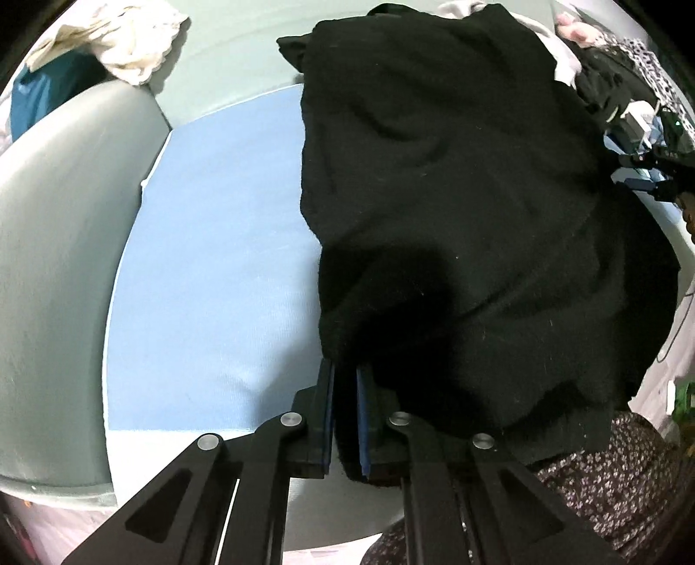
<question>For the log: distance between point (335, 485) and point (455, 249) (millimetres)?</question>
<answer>Approximately 150 mm</answer>
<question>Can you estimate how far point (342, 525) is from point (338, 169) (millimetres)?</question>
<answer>Approximately 225 mm</answer>
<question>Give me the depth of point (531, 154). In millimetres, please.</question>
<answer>Approximately 146 mm</answer>
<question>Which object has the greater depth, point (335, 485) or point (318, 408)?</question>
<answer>Point (335, 485)</answer>
